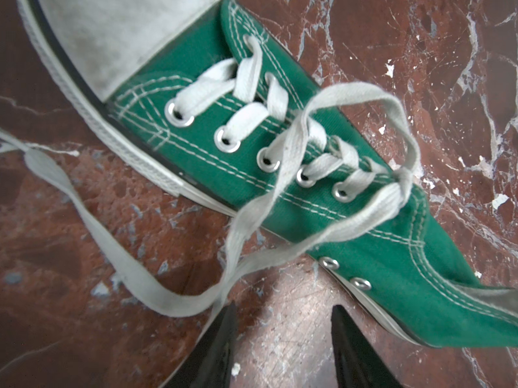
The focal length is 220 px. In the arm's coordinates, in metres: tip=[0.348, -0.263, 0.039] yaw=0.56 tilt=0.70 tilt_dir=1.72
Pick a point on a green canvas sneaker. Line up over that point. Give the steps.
Green canvas sneaker: pixel (182, 84)
Where the gripper would land: (265, 300)
Offset right in the picture ≈ -0.043 m
Offset up in the picture ≈ 0.084 m
Picture right, in the arm's axes = (cos(yaw), sin(yaw)) = (cos(0.56), sin(0.56)) = (0.847, 0.531)
Picture up, in the arm's axes = (-sin(yaw), cos(yaw)) = (-0.531, 0.847)
Move = offset right · picture right + offset up · picture up = -0.043 · (0.847, 0.531) + 0.084 · (-0.531, 0.847) = (-0.081, 0.048) m
Target = tip + move = (0.348, -0.263) + (-0.081, 0.048) = (0.267, -0.215) m
Distance to move = √((-0.081)² + 0.048²) = 0.094 m
Already lined up (within 0.02 m)? 0.094 ≥ 0.02, so no
